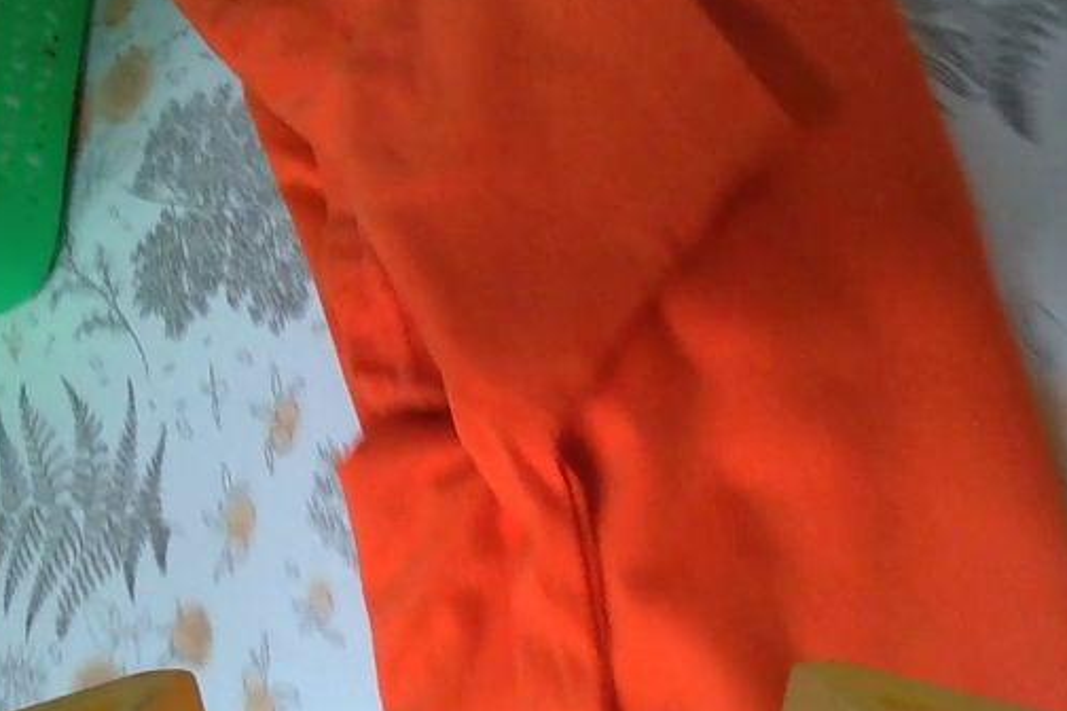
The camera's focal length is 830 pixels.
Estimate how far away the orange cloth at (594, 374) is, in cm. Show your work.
Real size ≈ 14.3 cm
Opposite edges: (365, 435), (987, 270)
Size in the image = √((987 − 365)² + (435 − 270)²) = 644 px
Distance from the camera = focal length × real size / size in the image = 830 × 14.3 / 644 = 18.4 cm
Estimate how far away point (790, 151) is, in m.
0.17
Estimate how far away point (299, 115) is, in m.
0.24
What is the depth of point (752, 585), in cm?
17.0
